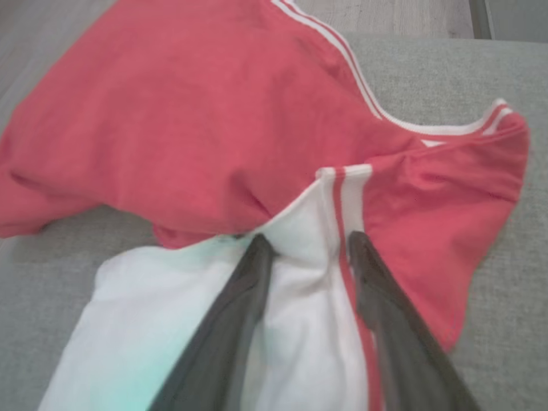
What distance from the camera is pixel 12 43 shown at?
3.148ft

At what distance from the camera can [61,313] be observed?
139mm

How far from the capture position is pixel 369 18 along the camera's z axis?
72.6 centimetres

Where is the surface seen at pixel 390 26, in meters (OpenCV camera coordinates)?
(0.300, -0.466, 0.700)

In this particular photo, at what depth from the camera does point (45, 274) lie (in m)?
0.151

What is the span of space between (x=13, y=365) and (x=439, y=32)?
0.906m

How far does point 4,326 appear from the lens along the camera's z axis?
141 millimetres

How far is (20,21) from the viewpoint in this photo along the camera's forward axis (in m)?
1.011

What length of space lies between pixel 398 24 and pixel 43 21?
112.0 cm

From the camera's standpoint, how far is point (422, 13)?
702mm

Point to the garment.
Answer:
[190,125]

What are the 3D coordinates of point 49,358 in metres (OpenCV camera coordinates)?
(-0.101, 0.069, 0.130)

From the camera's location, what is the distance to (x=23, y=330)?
13.9 cm

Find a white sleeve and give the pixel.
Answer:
(297, 320)
